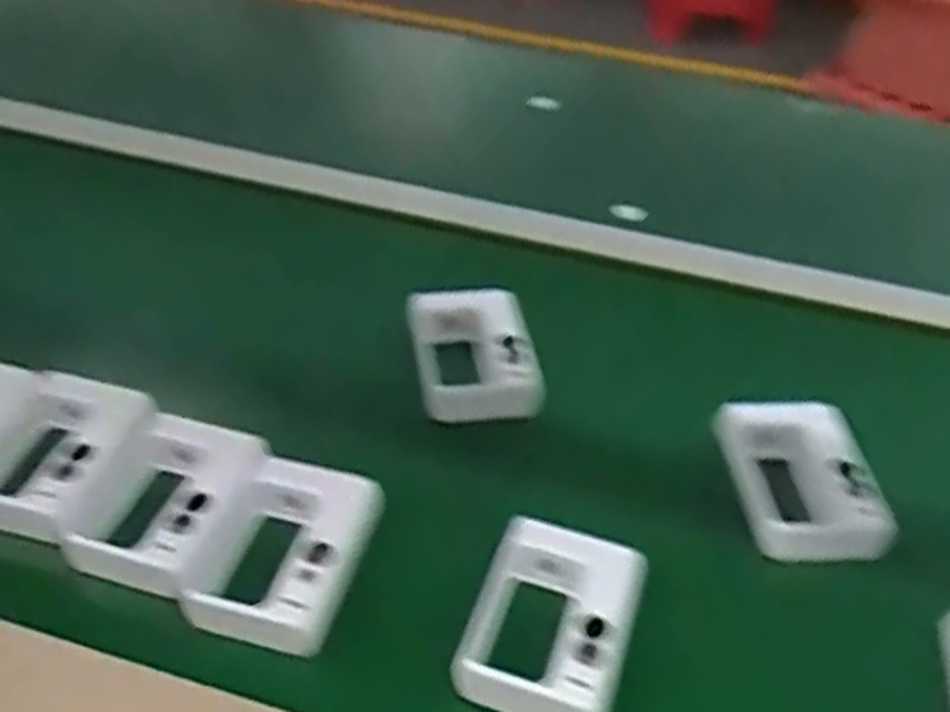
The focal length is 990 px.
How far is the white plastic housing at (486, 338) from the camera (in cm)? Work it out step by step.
Edges: (414, 355), (537, 355)
Physical size ~ 7.9 cm
Size in the image = 537 - 414 = 123 px
Depth = focal length * physical size / size in the image = 990 * 7.9 / 123 = 63.6 cm
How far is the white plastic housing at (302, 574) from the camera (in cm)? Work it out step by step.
Edges: (319, 466), (242, 642)
Physical size ~ 9.5 cm
Size in the image = sqrt((319 - 242)**2 + (642 - 466)**2) = 192 px
Depth = focal length * physical size / size in the image = 990 * 9.5 / 192 = 49.0 cm
